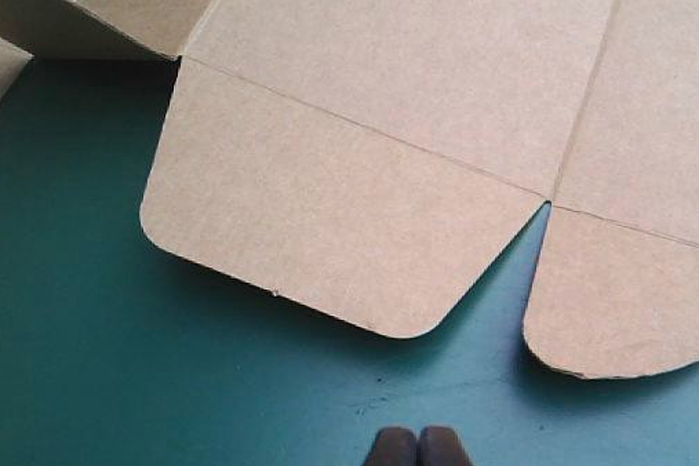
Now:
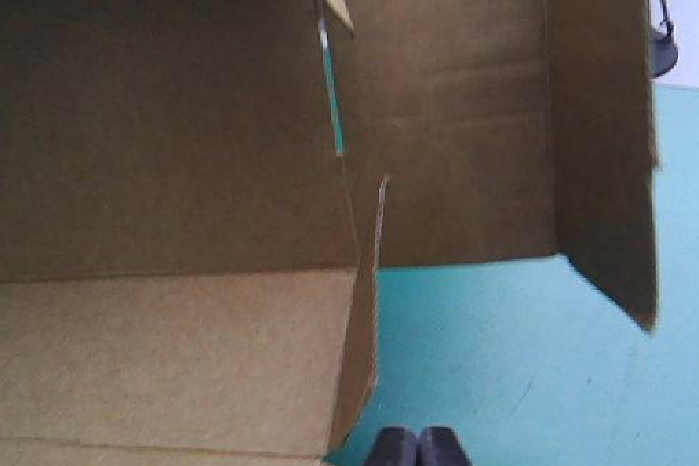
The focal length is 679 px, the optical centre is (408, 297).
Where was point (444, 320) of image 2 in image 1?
out of view
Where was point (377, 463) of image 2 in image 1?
on the gripper
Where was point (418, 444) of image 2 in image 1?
on the gripper
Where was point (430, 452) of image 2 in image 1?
on the gripper
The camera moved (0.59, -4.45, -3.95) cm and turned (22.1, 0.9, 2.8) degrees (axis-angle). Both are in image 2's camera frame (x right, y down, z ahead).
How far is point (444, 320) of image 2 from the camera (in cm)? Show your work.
Same point in image 1: out of view, so can't triangulate
Depth by eye ≈ 45.4 cm
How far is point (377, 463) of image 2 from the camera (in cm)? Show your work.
Same point in image 1: it moves with the camera, so can't triangulate
Depth by eye ≈ 10.2 cm
